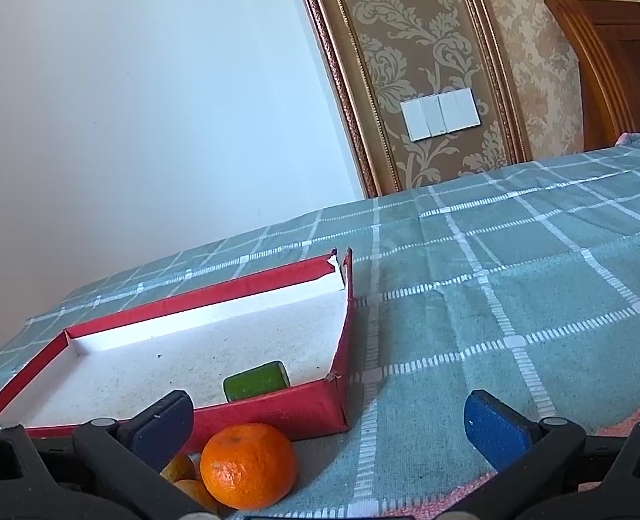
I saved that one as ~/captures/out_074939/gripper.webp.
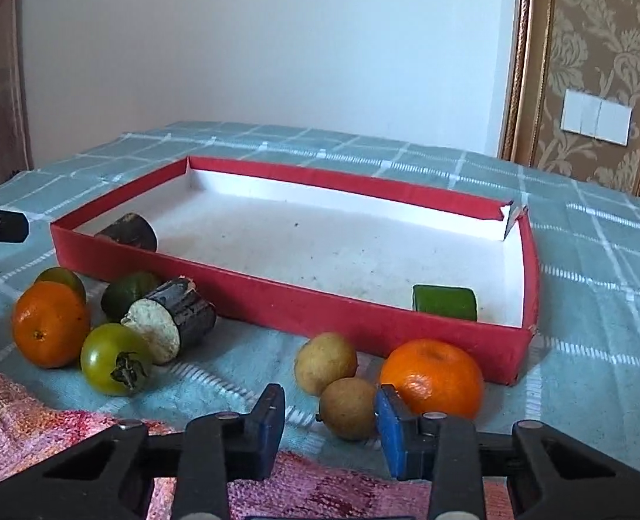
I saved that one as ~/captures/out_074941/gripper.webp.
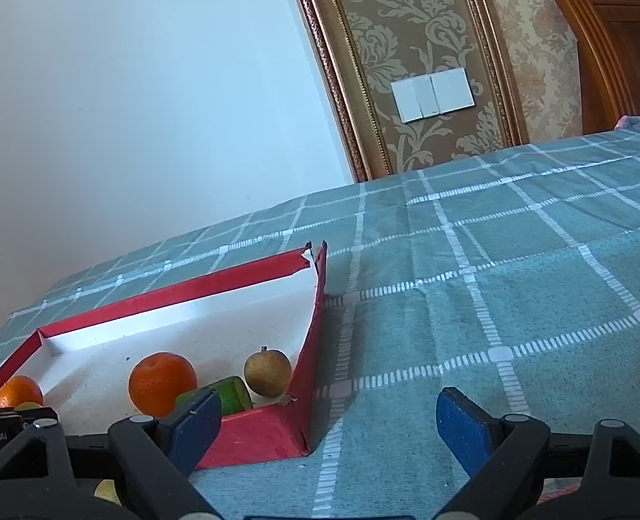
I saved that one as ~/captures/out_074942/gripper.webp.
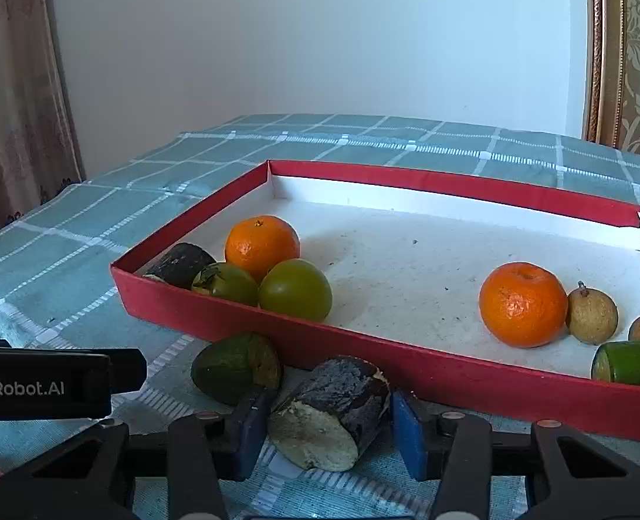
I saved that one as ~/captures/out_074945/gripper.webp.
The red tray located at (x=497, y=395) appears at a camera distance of 152 millimeters.
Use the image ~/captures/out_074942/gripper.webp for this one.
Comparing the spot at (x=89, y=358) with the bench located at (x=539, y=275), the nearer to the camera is the bench located at (x=539, y=275).
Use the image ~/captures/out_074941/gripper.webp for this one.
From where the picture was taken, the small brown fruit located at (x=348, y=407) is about 164 millimeters away.
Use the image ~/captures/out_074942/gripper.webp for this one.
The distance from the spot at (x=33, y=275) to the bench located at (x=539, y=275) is 1076 millimeters.
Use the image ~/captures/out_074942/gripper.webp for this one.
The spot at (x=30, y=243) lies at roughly 900 millimeters from the camera.
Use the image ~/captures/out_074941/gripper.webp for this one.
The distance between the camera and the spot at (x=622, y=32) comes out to 675 millimeters.
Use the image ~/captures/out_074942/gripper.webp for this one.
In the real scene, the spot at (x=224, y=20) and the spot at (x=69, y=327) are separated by 736 millimeters, point to point.
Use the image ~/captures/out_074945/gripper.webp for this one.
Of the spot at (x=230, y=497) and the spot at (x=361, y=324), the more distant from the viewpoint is the spot at (x=361, y=324).
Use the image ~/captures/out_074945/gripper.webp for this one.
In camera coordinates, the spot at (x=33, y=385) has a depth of 99 millimeters.
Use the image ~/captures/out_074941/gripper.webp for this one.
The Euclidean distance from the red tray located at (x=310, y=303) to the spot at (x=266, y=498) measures 104 millimeters.
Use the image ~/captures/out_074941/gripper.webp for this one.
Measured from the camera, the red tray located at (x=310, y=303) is 214 millimeters away.
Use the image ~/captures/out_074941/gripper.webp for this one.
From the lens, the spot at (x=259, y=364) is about 210 millimeters away.
